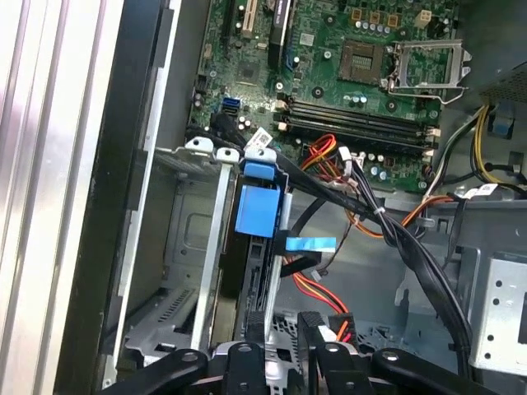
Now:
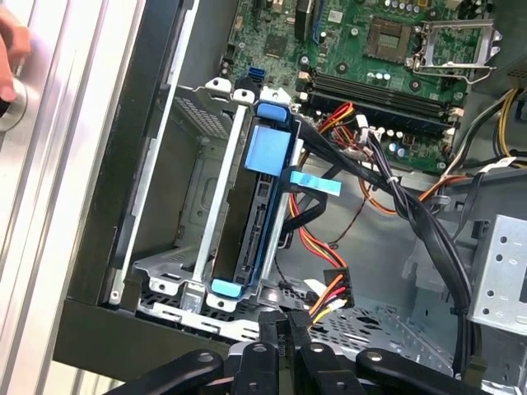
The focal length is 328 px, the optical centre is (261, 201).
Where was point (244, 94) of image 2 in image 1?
[227, 153]
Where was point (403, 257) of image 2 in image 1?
[392, 276]
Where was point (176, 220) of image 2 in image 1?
[160, 265]
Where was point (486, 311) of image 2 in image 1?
[487, 355]
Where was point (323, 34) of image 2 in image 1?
[296, 59]
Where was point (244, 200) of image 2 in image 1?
[237, 264]
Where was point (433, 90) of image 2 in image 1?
[409, 109]
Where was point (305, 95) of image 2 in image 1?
[283, 125]
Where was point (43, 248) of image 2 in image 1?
[15, 303]
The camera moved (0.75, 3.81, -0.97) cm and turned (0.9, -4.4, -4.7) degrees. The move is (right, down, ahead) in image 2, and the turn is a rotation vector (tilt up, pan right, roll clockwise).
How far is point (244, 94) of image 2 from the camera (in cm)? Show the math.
In image 1: (227, 153)
Lens distortion: small
With the camera's turn undone = (227, 153) rotated by (-0.9, 4.4, 4.7) degrees = (256, 157)
Disparity in y = 157 - 94 = 63 px
Pixels from centre = 157 - 201 = -44 px
Depth = (focal length * move down - pixels from centre * move ahead) / disparity = (328 * 3.81 - (-44) * (-0.97)) / 63 = (1249.68 - 42.68) / 63 = 1207 / 63 = 19.2 cm
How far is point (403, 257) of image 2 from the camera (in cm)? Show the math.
In image 1: (392, 276)
Lens distortion: small
With the camera's turn undone = (392, 276) rotated by (-0.9, 4.4, 4.7) degrees = (416, 296)
Disparity in y = 296 - 257 = 39 px
Pixels from centre = 296 - 201 = 95 px
Depth = (focal length * move down - pixels from centre * move ahead) / disparity = (328 * 3.81 - 95 * (-0.97)) / 39 = (1249.68 - (-92.15)) / 39 = 1341.83 / 39 = 34.4 cm
